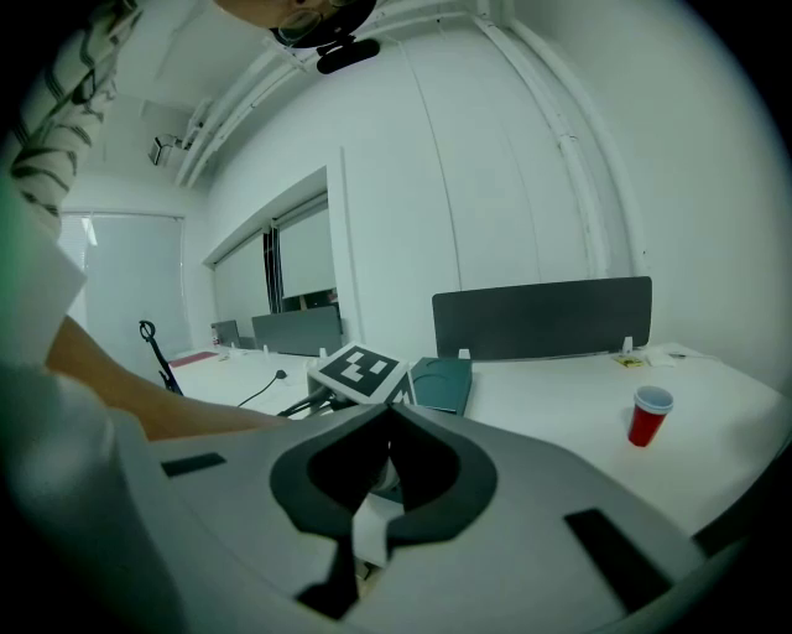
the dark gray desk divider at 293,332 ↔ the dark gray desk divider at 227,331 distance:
1.07 m
